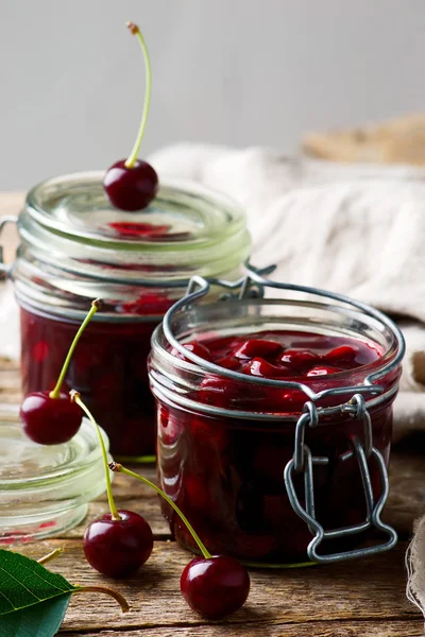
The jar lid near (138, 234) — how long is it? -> 0.091 metres.
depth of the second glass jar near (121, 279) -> 0.600 metres.
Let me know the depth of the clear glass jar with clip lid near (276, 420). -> 0.507 metres.
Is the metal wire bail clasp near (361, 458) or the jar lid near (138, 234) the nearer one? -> The metal wire bail clasp.
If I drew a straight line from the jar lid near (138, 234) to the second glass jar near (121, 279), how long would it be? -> 0.022 metres.
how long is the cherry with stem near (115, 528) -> 0.064 metres.
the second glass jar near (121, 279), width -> 0.088 metres.
